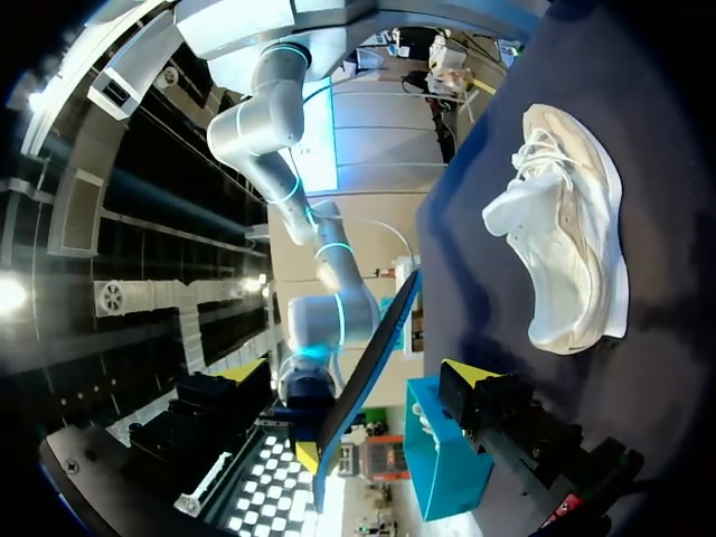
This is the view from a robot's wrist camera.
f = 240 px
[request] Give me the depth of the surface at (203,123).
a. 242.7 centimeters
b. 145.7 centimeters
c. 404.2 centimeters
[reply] c
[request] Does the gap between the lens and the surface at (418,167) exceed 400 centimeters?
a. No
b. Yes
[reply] a
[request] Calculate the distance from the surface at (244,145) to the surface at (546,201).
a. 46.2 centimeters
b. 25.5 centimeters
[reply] a
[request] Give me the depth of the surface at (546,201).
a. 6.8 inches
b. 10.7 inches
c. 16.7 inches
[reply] a
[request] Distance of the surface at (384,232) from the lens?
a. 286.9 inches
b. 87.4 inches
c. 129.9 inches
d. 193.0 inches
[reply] b
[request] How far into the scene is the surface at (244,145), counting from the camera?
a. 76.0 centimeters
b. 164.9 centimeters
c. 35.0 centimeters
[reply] c
